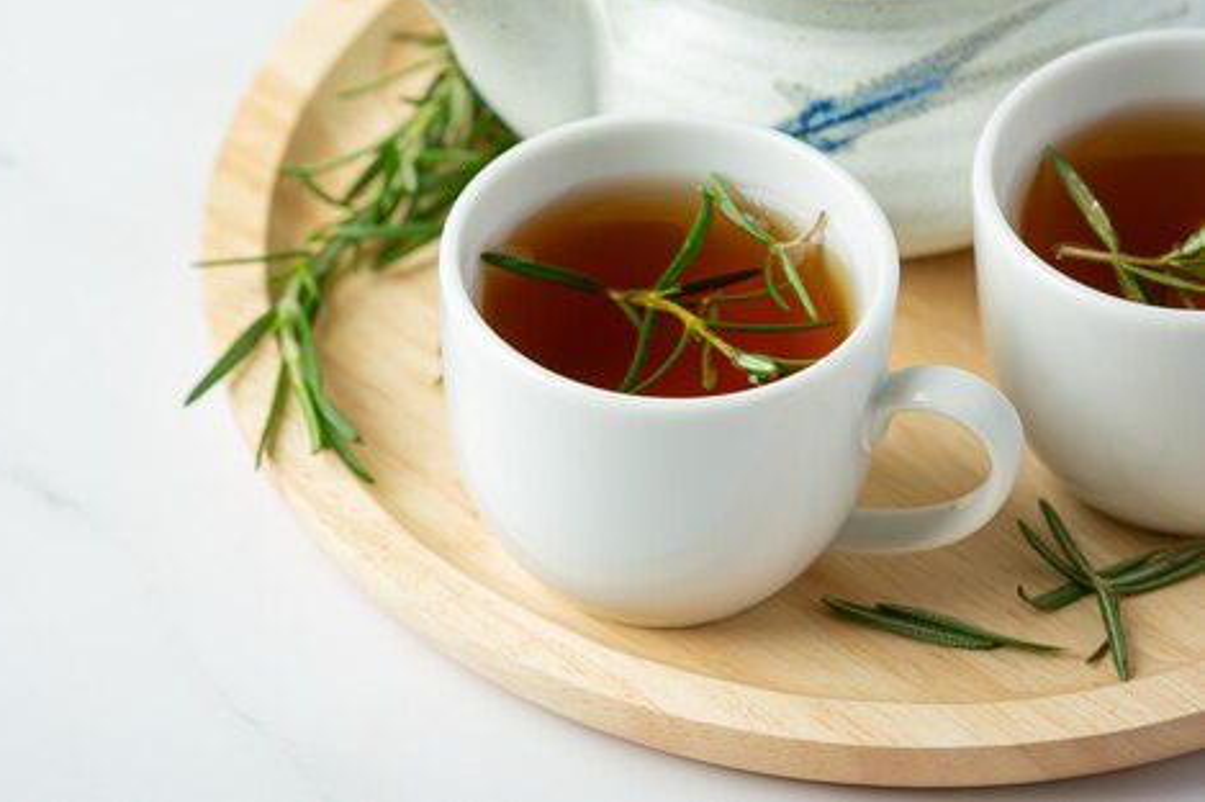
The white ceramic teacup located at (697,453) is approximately 9 centimetres in width.
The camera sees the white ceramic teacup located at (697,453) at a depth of 59 centimetres.
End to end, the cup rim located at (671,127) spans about 8 centimetres.
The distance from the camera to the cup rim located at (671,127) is 64 centimetres.
